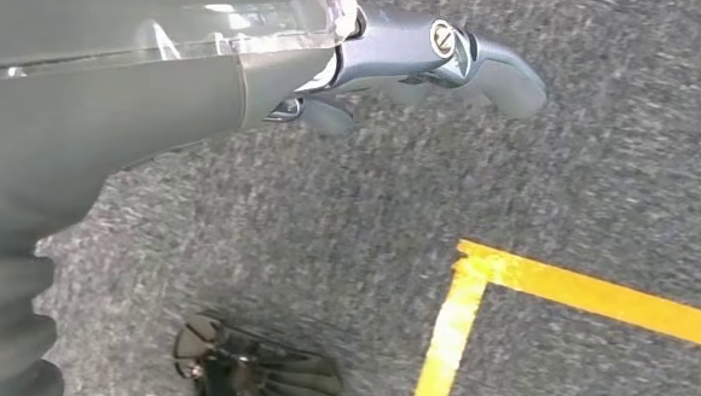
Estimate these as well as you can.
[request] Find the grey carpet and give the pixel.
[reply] (683,116)
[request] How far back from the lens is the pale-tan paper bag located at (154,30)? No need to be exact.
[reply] I don't see any pale-tan paper bag in this image.
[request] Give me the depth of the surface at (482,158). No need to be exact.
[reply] About 48 cm.
